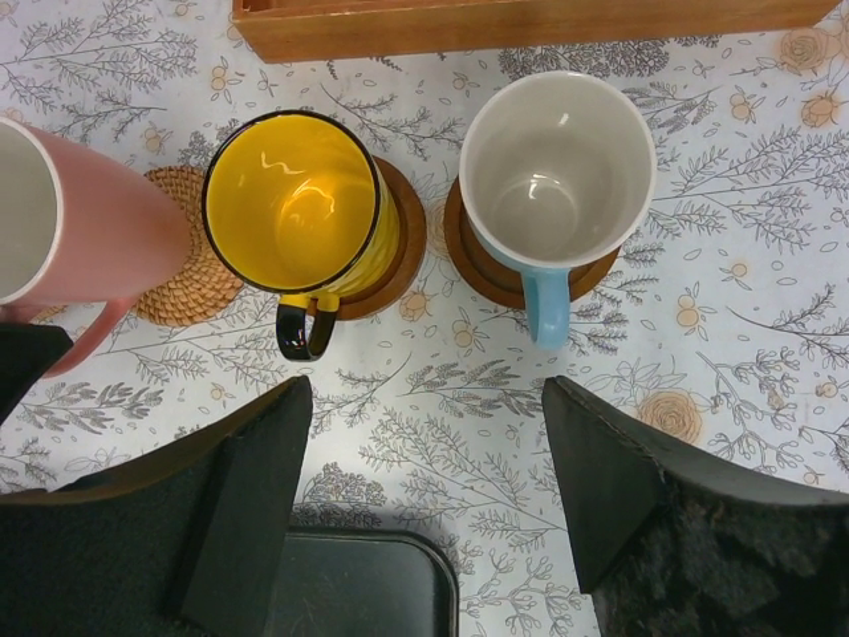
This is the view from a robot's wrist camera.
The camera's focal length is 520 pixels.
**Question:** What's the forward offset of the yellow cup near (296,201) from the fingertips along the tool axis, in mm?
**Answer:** 186

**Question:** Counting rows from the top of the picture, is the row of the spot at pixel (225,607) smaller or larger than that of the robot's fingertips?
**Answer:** larger

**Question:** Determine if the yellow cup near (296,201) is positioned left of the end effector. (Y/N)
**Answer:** Y

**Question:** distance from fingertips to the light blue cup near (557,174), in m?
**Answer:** 0.202

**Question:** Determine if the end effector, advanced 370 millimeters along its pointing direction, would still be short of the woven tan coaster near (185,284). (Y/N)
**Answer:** N

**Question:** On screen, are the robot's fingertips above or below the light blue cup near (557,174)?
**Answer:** below

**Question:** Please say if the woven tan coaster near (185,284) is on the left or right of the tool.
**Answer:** left

